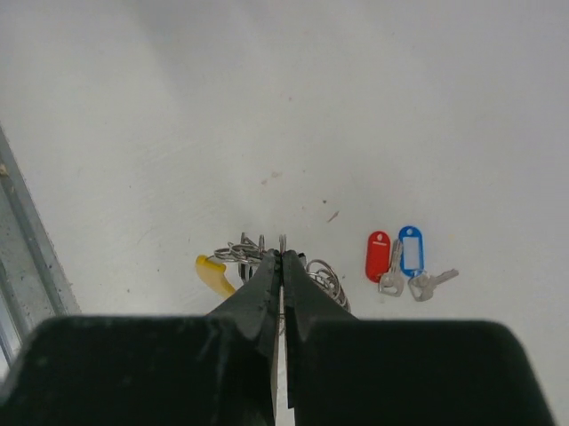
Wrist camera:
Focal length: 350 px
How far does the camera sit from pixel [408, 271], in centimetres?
around 32.5cm

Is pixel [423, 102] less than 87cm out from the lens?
yes

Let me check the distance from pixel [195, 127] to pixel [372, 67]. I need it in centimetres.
around 19.7cm

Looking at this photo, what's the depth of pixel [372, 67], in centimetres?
around 36.8cm

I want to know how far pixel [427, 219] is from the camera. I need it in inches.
around 13.4in

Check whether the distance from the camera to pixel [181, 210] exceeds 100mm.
yes

